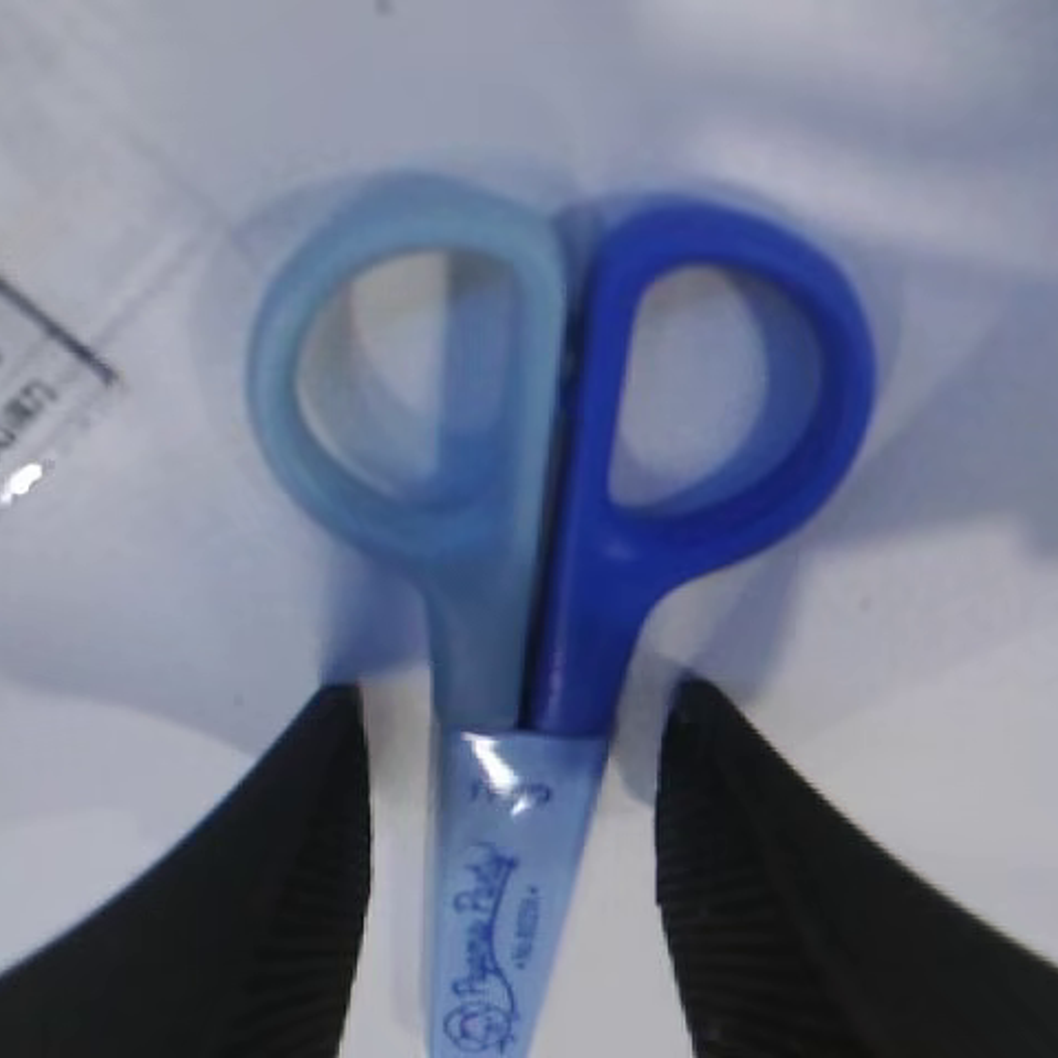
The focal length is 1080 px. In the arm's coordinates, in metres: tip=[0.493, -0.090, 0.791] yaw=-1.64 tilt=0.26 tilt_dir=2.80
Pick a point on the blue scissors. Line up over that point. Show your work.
Blue scissors: pixel (547, 554)
Spot straight below the gripper: (506, 715)
Offset right in the image ≈ 0.004 m
Offset up in the image ≈ 0.027 m
Image right, in the arm's axes = (cos(yaw), sin(yaw)) = (cos(-1.64), sin(-1.64)) = (-0.069, -0.998)
Image up, in the arm's axes = (-sin(yaw), cos(yaw)) = (0.998, -0.069)
Move = offset right * image right + offset up * image up = 0.004 * (-0.069, -0.998) + 0.027 * (0.998, -0.069) = (0.027, -0.006) m
Goal = tip + move = (0.493, -0.090) + (0.027, -0.006) = (0.520, -0.096) m
Length of the move = sqrt(0.027^2 + (-0.006)^2) = 0.028 m
Lined up already (within 0.02 m)? 0.028 >= 0.02, so no
